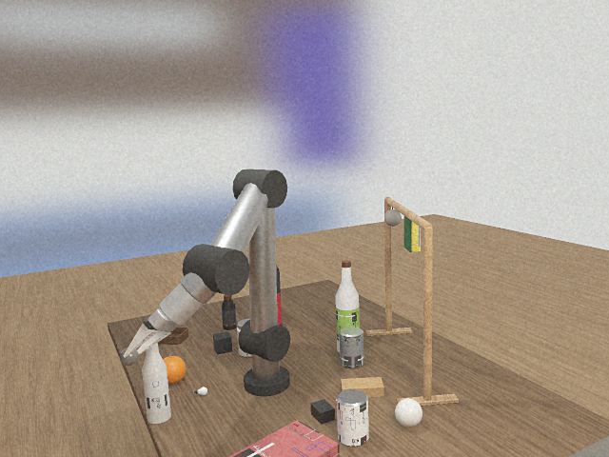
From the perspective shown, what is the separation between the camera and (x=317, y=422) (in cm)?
133.6

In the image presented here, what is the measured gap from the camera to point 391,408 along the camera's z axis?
1377 millimetres

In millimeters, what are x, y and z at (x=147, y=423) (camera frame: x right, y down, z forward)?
(-402, 502, 1378)

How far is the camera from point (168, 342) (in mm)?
1858

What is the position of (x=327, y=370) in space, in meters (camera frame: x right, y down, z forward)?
(0.071, 0.433, 1.606)

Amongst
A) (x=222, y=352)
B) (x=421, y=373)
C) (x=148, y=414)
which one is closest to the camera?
(x=148, y=414)

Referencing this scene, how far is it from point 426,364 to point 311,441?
0.365m

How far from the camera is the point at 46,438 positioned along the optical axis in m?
2.493

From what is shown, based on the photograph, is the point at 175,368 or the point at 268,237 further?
the point at 175,368

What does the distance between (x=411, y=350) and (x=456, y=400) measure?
1.104ft

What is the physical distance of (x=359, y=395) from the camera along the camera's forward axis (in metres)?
1.239

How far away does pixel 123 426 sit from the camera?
2.559 meters

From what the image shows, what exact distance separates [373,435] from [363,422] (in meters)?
0.077

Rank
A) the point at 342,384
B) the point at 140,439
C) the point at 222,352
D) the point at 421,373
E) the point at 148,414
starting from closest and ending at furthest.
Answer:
the point at 148,414 < the point at 342,384 < the point at 421,373 < the point at 222,352 < the point at 140,439

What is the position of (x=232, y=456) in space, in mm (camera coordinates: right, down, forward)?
(-157, 501, 1167)

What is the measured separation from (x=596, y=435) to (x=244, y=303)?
1404mm

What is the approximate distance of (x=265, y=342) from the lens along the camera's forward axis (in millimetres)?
1440

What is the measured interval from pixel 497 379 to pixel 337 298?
53.1cm

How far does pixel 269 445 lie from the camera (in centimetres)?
120.0

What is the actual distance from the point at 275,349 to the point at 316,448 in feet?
1.131

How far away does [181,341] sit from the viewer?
1.864 metres

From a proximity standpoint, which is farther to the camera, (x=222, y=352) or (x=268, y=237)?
(x=222, y=352)

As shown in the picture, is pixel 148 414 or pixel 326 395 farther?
pixel 326 395
